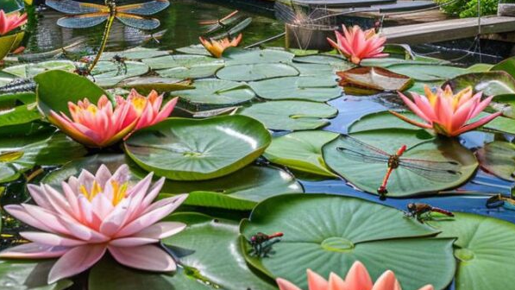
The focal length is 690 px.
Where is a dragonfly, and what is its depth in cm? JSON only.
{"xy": [398, 162], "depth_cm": 70.3}
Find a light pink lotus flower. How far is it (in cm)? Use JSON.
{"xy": [97, 222], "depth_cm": 54.2}
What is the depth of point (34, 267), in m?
0.560
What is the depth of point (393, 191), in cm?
66.5
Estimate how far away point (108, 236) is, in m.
0.547
